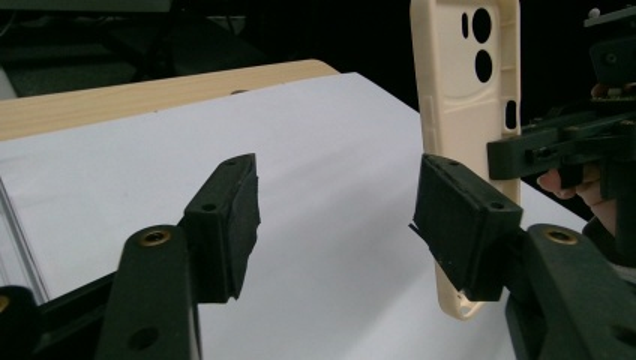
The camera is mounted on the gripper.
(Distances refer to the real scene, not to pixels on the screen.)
For the log: distance between the spot at (x=231, y=308) and the spot at (x=131, y=132)? Roughly is fine.
approx. 22 cm
depth from camera for the spot at (x=158, y=176)
Roughly is fine.
approx. 31 cm
Tell which is farther away: the spot at (x=497, y=152) or the spot at (x=131, y=132).
the spot at (x=131, y=132)
Could you tell me how far apart the spot at (x=497, y=152) and the spot at (x=360, y=342) really are? Roughly is fine.
approx. 17 cm
Tell me how far into the scene the spot at (x=206, y=44) sits, measured from the camera. Roughly is fine.
approx. 102 cm
Tell me the distance from the viewpoint to the spot at (x=360, y=342). Roughly is fine.
approx. 25 cm
What distance is the spot at (x=26, y=231) from the camera at? Roughly is fine.
approx. 24 cm
